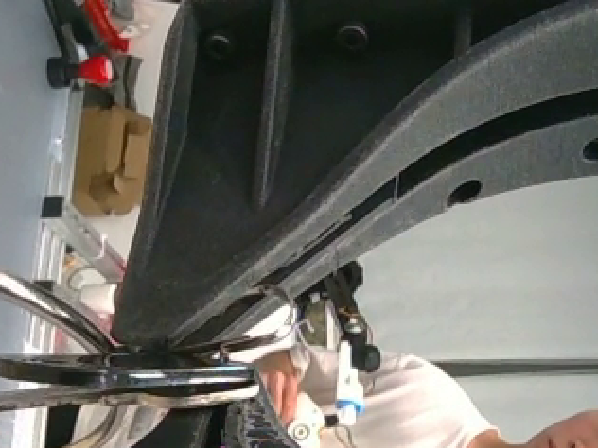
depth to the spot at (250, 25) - 16 cm
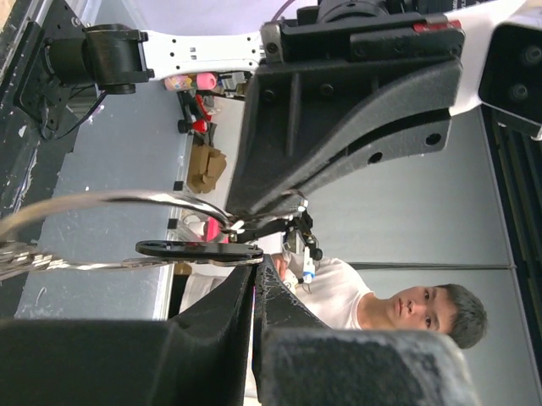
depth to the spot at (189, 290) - 98 cm
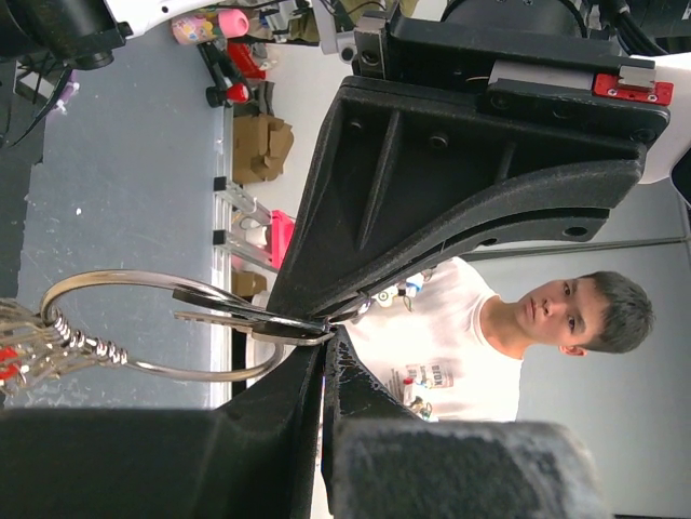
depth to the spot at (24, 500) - 3 cm
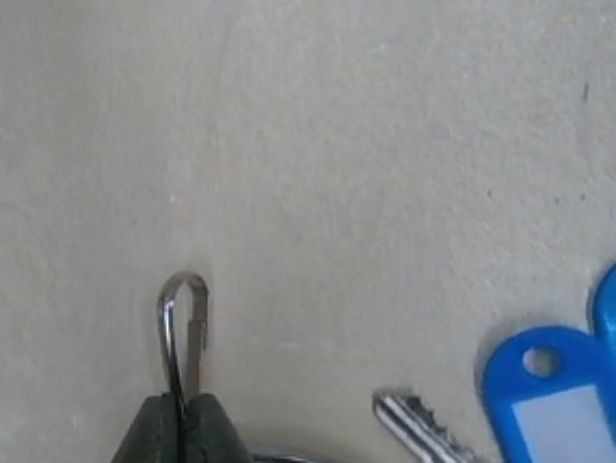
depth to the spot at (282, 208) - 15 cm
